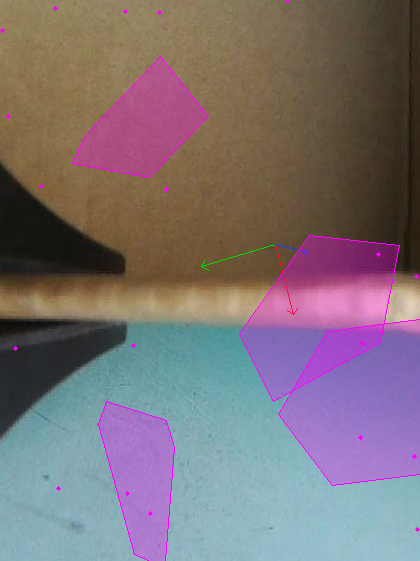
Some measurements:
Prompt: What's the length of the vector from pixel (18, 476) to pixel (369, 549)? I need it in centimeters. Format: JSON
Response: {"result_cm": 28.4}

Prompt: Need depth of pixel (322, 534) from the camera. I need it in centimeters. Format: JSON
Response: {"result_cm": 45.6}

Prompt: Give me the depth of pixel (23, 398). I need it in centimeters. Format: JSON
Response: {"result_cm": 8.3}

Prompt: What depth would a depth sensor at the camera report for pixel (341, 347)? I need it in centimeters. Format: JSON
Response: {"result_cm": 50.2}

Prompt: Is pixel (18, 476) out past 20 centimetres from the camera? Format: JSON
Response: {"result": true}

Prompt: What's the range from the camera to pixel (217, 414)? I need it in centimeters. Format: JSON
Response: {"result_cm": 44.5}

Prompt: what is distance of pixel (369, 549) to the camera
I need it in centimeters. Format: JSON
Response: {"result_cm": 47.0}

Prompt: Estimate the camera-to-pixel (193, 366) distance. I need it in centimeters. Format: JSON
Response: {"result_cm": 44.6}

